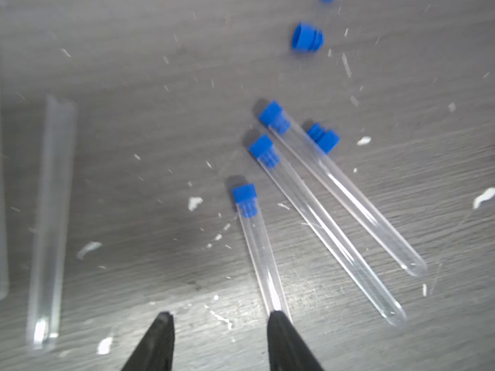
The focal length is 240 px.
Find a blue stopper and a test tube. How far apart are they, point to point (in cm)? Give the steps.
Blue stopper: pixel (307, 41), depth ≈ 17.3 cm
Test tube: pixel (280, 170), depth ≈ 17.4 cm
Offset across the image ≈ 8.9 cm
Depth offset = 17.4 − 17.3 = 0.1 cm
Straight-line distance = √(offset across the image² + depth offset²) = √(8.9² + 0.1²) = 8.9 cm
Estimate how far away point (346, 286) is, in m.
0.175
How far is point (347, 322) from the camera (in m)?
0.174
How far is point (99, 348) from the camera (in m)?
0.157
